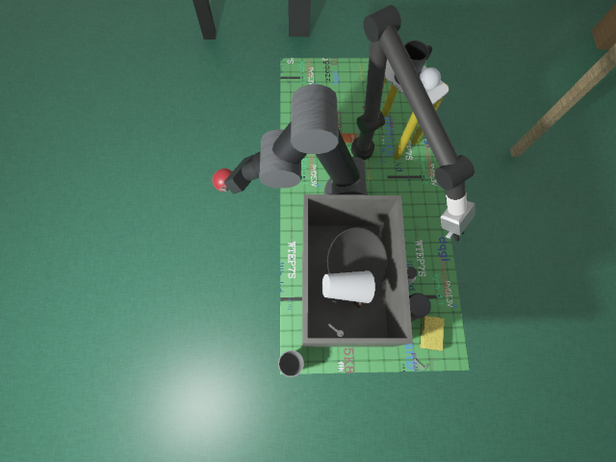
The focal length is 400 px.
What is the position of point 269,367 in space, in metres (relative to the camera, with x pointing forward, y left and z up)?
(1.790, 0.171, -0.612)

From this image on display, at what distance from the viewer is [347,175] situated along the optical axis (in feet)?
3.56

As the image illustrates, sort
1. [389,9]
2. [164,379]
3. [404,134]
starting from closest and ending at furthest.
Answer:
[389,9] → [404,134] → [164,379]

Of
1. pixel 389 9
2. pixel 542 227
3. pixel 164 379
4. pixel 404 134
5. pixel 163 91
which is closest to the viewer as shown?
pixel 389 9

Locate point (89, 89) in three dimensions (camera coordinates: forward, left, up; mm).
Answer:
(2231, 1222, 795)

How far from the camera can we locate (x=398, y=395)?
1767 mm

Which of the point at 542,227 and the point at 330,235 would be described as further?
the point at 542,227

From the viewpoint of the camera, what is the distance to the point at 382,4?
248.7 centimetres

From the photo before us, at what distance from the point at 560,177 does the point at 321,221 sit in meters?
1.61

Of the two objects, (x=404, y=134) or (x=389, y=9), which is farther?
(x=404, y=134)

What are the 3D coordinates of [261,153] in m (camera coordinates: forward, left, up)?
(1.006, 0.118, 0.196)

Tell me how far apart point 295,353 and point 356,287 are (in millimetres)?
263

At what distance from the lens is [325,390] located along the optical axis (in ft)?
5.79

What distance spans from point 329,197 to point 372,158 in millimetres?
365

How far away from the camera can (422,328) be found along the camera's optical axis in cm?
115.4

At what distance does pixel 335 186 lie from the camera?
45.55 inches

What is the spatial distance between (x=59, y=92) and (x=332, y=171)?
196.0cm

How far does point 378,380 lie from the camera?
1784 millimetres

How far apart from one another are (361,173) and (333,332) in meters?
0.47

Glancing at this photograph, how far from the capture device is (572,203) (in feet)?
6.85

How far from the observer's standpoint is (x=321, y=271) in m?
1.21

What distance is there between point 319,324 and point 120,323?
1.13 metres
